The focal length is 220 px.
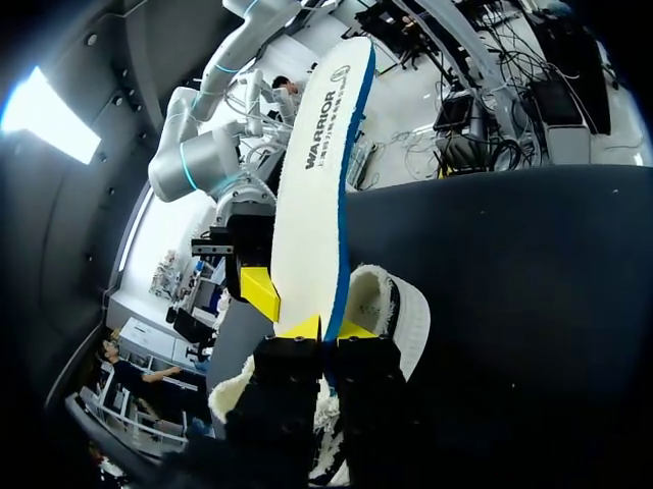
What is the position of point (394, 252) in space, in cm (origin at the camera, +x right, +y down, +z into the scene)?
(6.8, 1.3, 21.6)

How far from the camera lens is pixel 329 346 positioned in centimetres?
9.7

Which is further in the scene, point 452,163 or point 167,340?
point 167,340

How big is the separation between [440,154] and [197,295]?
13.852 feet

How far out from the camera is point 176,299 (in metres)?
3.545

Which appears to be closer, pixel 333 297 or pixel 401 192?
pixel 333 297

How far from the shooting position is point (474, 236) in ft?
0.486

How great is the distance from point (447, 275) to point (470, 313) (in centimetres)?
3.9

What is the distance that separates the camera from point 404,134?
1684 millimetres

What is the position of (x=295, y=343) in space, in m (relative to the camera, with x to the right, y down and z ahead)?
(-0.015, 0.046, 0.087)

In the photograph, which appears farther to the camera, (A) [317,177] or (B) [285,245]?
(B) [285,245]

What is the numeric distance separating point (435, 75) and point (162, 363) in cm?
563.5

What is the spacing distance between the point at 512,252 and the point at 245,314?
53.5 cm

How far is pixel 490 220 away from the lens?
14.1 centimetres

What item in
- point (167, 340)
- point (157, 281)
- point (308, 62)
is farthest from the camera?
point (308, 62)

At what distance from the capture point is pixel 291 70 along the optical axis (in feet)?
12.557

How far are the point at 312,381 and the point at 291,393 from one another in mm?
10

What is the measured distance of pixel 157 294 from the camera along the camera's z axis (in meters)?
3.357

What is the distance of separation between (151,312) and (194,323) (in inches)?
63.94

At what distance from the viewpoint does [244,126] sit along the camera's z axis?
1.211 meters

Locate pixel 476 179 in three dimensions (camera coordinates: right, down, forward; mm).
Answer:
(141, -57, 164)

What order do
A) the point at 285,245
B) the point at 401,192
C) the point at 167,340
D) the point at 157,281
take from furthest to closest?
the point at 157,281
the point at 167,340
the point at 401,192
the point at 285,245

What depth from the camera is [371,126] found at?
2.293 m
